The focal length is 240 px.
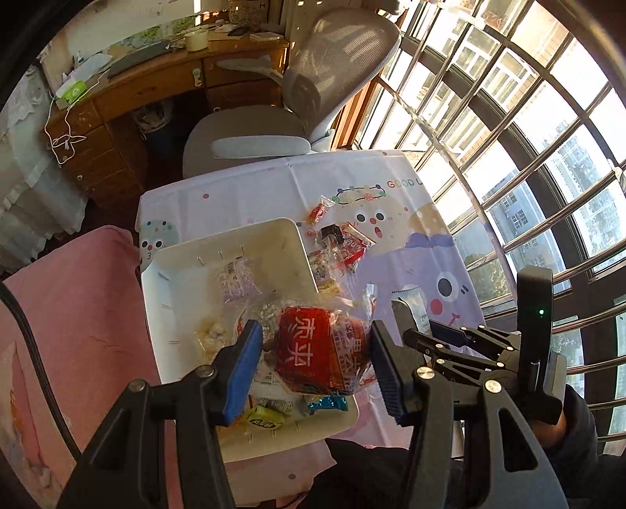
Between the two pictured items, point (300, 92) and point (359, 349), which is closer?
point (359, 349)

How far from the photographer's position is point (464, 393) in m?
0.061

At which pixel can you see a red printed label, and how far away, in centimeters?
[313, 352], 10.4 centimeters

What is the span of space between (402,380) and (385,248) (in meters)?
0.421

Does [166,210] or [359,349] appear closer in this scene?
[359,349]

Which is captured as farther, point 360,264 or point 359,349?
point 360,264

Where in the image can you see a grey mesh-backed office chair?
(333, 67)

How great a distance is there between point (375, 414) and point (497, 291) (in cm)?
45.1

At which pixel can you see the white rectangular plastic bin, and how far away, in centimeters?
(172, 298), 36.7 centimeters

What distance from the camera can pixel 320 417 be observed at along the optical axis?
1.085 feet

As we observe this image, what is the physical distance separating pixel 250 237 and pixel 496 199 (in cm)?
55.8

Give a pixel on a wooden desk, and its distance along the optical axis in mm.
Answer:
[157,86], 613 mm

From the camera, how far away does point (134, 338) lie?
527 mm

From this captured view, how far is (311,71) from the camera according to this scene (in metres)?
0.615

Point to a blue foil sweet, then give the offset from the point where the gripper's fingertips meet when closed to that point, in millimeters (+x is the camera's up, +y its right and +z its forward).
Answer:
[329,403], offset (-168, 26, 183)

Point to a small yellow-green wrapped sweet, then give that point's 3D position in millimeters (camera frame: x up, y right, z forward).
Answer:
[262, 421], at (-238, -75, 308)

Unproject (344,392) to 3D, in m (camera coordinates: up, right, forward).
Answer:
(-0.057, 0.015, 0.098)

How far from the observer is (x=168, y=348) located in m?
0.305

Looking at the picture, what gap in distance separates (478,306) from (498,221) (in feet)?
0.713

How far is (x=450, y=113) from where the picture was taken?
0.474 meters

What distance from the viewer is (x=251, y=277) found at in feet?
1.198

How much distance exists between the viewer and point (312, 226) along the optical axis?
0.456 metres

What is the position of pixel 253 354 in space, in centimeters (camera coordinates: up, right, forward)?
(-3.8, -2.5, 9.5)
